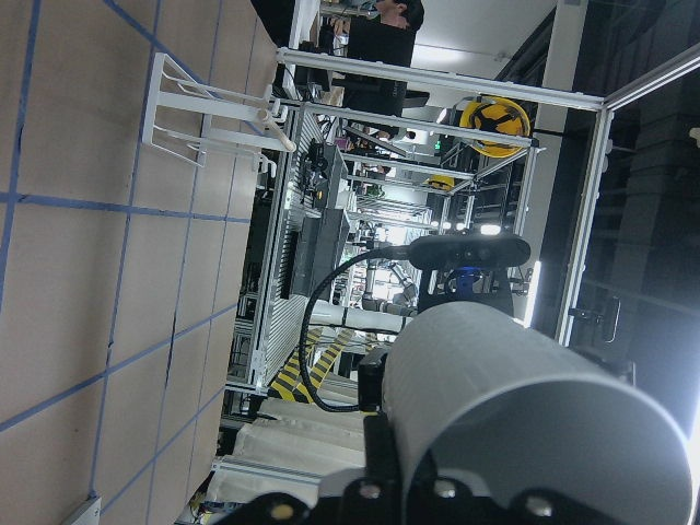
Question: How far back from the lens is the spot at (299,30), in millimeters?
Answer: 1979 millimeters

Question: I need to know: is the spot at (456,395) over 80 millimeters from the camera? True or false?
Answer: true

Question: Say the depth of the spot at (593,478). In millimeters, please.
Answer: 170 millimeters

